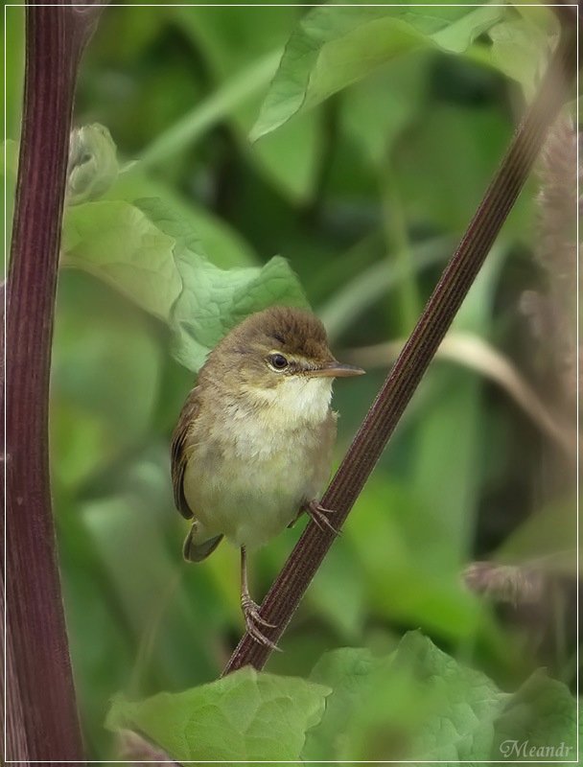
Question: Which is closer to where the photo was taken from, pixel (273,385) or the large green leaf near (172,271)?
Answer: the large green leaf near (172,271)

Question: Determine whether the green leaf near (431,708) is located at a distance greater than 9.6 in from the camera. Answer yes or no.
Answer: yes

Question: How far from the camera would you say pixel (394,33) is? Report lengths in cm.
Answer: approx. 52.1 cm

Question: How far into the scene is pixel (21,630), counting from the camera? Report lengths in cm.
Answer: approx. 49.8 cm

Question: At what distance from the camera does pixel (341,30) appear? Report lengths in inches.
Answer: approx. 20.7 in

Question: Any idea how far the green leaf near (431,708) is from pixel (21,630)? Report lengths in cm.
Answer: approx. 15.0 cm

